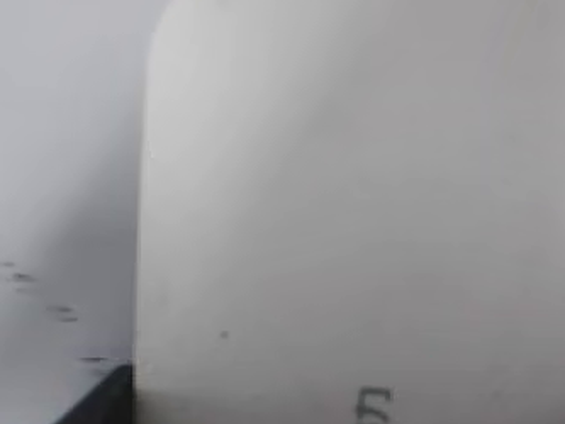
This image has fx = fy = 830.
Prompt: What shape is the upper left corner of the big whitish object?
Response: Rounded

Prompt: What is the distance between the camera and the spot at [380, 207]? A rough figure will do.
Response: About 4 inches

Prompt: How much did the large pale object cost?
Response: Can't tell from the photo

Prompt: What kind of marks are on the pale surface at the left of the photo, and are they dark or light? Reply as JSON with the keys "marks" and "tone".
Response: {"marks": "short streaks", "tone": "dark"}

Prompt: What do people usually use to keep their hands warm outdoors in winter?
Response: Gloves or mittens

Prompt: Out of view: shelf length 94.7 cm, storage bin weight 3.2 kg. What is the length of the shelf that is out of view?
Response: The shelf is 94.7 cm long.

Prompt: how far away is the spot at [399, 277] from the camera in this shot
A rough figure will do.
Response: About 4 inches

